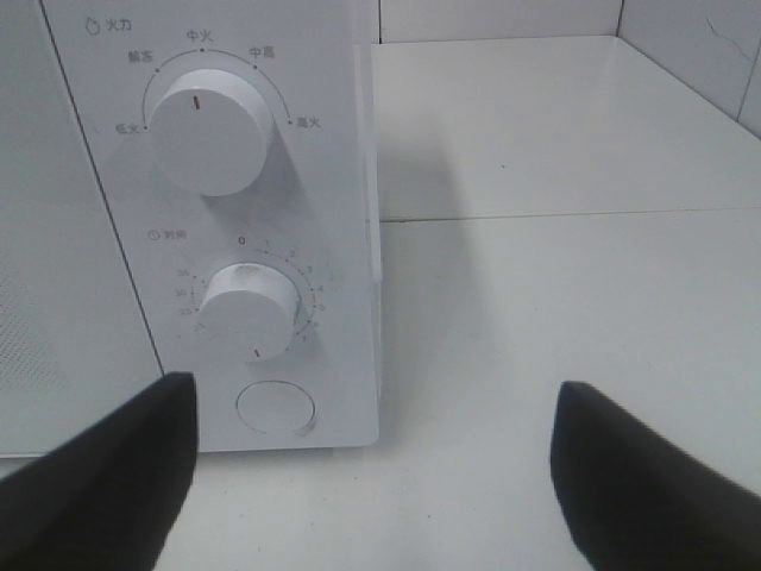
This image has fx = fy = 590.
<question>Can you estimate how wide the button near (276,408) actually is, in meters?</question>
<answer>Roughly 0.036 meters</answer>
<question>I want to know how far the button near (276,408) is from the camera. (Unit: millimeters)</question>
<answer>Roughly 273 millimeters</answer>
